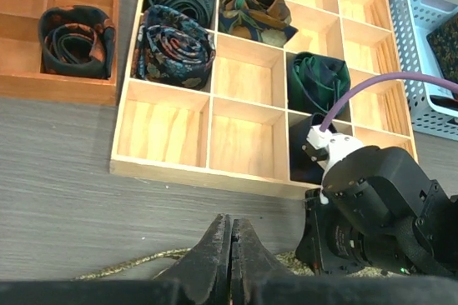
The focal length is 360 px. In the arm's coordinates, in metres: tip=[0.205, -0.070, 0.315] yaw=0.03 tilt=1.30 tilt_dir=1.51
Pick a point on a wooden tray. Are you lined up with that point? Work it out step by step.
Wooden tray: pixel (203, 137)
Spot straight below the gripper: (151, 298)
Gap right in the image ≈ 0.048 m
Gap up in the image ≈ 0.206 m
Image right, in the arm's axes = (cos(yaw), sin(yaw)) = (cos(0.03), sin(0.03)) = (1.000, 0.030)
Image up, in the arm's axes = (-sin(yaw), cos(yaw)) = (-0.030, 1.000)
Move = gap right · image right + gap up · image up = 0.048 · (1.000, 0.030) + 0.206 · (-0.030, 1.000) = (0.042, 0.207) m
New position = tip + move = (0.205, -0.070) + (0.042, 0.207) = (0.247, 0.137) m
Distance to move = √(0.042² + 0.207²) = 0.211 m
Lined up (within 0.02 m)? 0.211 ≥ 0.02, so no
